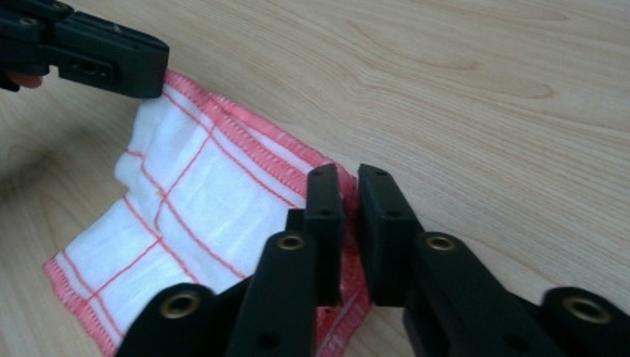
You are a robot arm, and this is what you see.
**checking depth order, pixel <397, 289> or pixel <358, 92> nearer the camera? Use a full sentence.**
Measured from the camera, the closer of pixel <397, 289> and pixel <358, 92> is pixel <397, 289>.

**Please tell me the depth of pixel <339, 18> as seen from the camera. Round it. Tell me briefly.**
From the lens, pixel <339, 18> is about 24 centimeters away.

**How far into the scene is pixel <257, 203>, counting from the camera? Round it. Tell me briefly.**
The distance from the camera to pixel <257, 203> is 11 centimeters.

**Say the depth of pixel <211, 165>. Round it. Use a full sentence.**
As far as I can tell, pixel <211, 165> is 12 centimeters from the camera.

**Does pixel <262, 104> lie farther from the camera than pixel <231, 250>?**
yes

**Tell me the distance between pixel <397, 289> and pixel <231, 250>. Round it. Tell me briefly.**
Pixel <397, 289> and pixel <231, 250> sit about 6 centimeters from each other.

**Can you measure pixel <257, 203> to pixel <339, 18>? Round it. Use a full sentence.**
A straight line from pixel <257, 203> to pixel <339, 18> would be 19 centimeters long.

